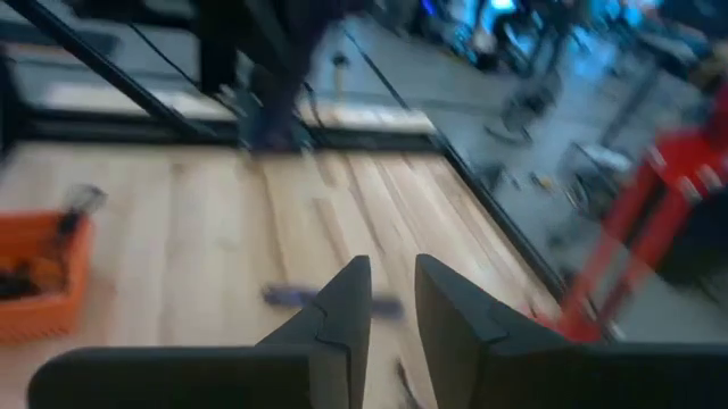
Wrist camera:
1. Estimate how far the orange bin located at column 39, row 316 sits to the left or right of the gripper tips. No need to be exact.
28 centimeters left
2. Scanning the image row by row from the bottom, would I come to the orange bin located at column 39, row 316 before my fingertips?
yes
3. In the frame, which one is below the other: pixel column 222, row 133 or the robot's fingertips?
the robot's fingertips
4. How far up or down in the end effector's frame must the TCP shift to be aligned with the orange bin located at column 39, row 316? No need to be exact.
14 centimeters down
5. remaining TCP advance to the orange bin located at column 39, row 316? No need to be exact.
16 centimeters
